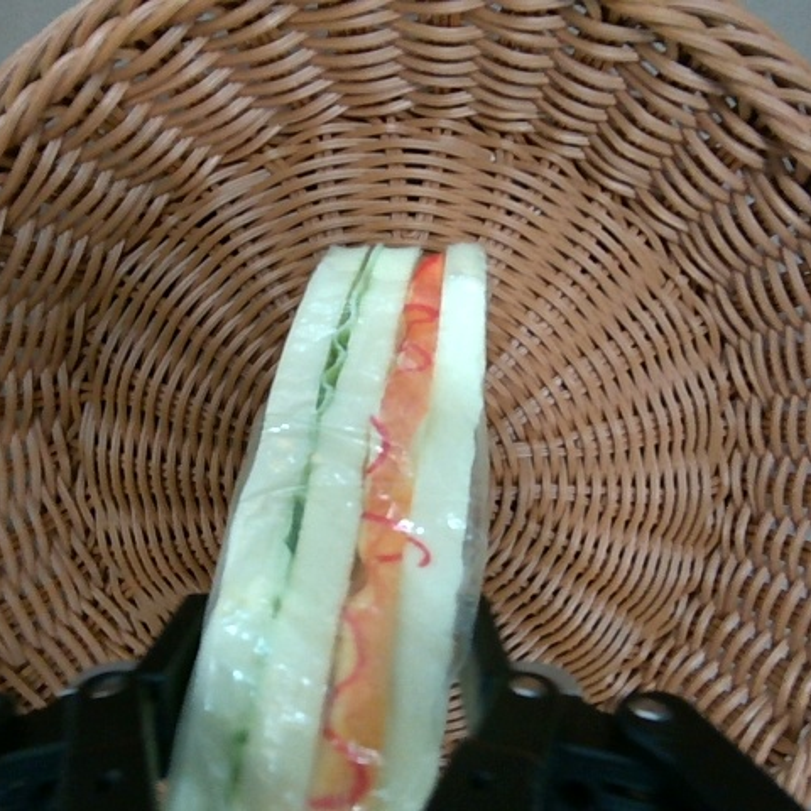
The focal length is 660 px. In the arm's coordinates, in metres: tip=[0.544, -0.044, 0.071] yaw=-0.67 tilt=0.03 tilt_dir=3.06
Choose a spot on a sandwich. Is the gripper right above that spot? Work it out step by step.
Sandwich: at (360, 558)
Where the gripper would land: (341, 624)
Error right in the picture ≈ 0.007 m
Error up in the picture ≈ 0.027 m
Picture right, in the arm's axes = (cos(yaw), sin(yaw)) = (cos(-0.67), sin(-0.67)) = (0.784, -0.621)
Picture up, in the arm's axes = (-sin(yaw), cos(yaw)) = (0.621, 0.784)
Move = error right × picture right + error up × picture up = 0.007 × (0.784, -0.621) + 0.027 × (0.621, 0.784) = (0.022, 0.017) m
Goal = tip + move = (0.544, -0.044) + (0.022, 0.017) = (0.566, -0.027) m
Length of the move = √(0.022² + 0.017²) = 0.028 m
Lined up (within 0.02 m)? 0.028 ≥ 0.02, so no
